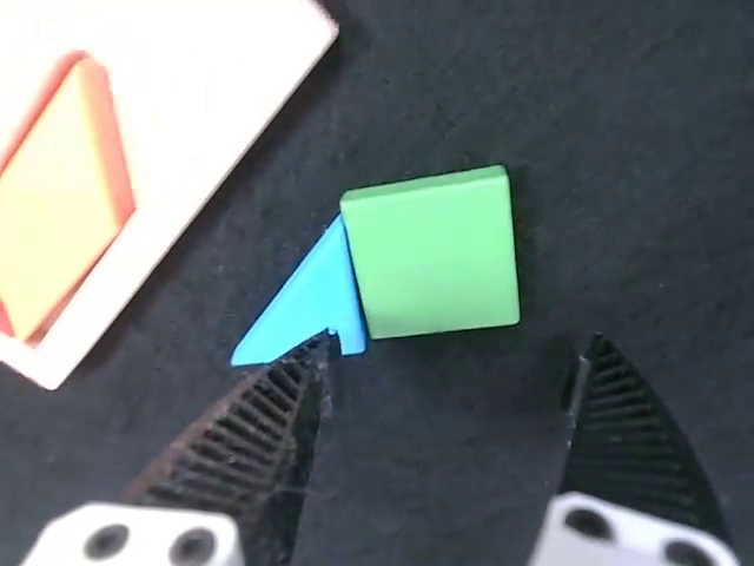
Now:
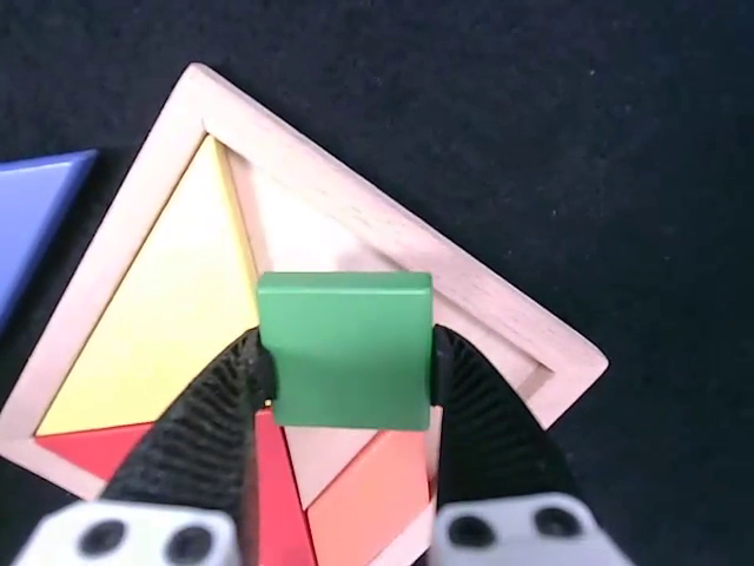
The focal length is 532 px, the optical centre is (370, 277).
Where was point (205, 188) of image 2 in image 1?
out of view
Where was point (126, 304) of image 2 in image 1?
out of view
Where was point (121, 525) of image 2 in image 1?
on the gripper
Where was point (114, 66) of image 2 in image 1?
out of view
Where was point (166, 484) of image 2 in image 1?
on the gripper
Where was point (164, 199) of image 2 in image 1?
out of view
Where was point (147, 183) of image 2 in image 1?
out of view
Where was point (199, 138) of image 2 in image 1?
out of view
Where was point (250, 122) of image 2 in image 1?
out of view
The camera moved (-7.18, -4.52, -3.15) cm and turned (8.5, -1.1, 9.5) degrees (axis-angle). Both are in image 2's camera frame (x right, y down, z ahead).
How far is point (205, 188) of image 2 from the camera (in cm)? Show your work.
Match in image 1: out of view, so can't triangulate
Depth ≈ 12.6 cm
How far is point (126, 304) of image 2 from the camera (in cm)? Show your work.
Match in image 1: out of view, so can't triangulate
Depth ≈ 13.6 cm
